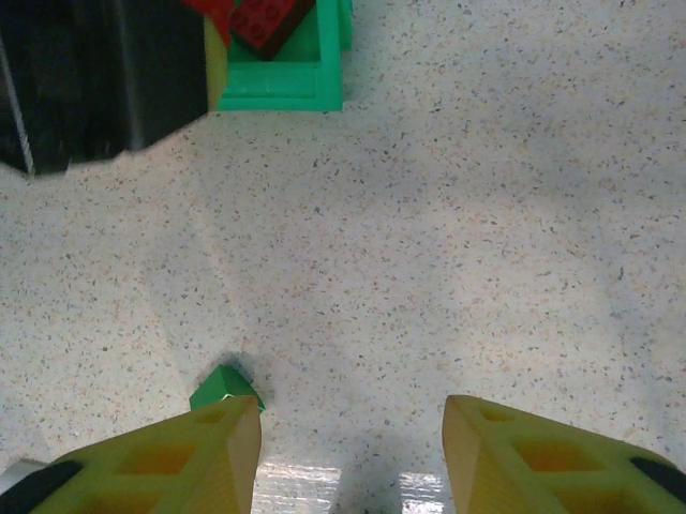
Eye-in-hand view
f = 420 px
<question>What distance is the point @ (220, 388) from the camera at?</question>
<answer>It's roughly 25.6 cm from the lens.</answer>
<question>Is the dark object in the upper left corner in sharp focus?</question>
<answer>No, it's blurry</answer>
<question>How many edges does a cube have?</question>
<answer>A cube has twelve edges.</answer>
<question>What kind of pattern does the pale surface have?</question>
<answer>Small, scattered dark specks</answer>
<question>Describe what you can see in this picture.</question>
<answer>A pale speckled surface fills most of the view, with two yellowish gripper fingers reaching in from the bottom corners. A small green block sits near the left finger, and a green container with a red studded brick inside is at the top. A dark, blurry object covers the upper left corner.</answer>
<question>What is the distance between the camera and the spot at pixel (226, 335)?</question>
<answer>The camera is 28.5 cm from the spot at pixel (226, 335).</answer>
